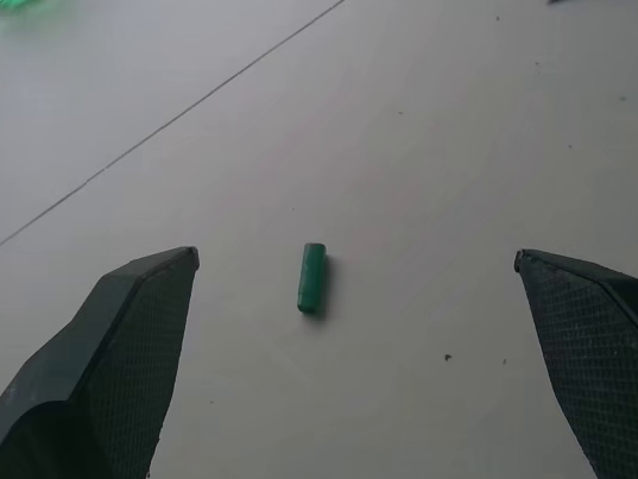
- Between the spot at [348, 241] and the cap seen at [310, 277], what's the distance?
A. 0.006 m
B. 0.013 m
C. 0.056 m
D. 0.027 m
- D. 0.027 m
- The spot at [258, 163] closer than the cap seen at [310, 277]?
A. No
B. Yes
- A. No
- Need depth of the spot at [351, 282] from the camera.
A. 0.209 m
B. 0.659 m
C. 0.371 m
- A. 0.209 m
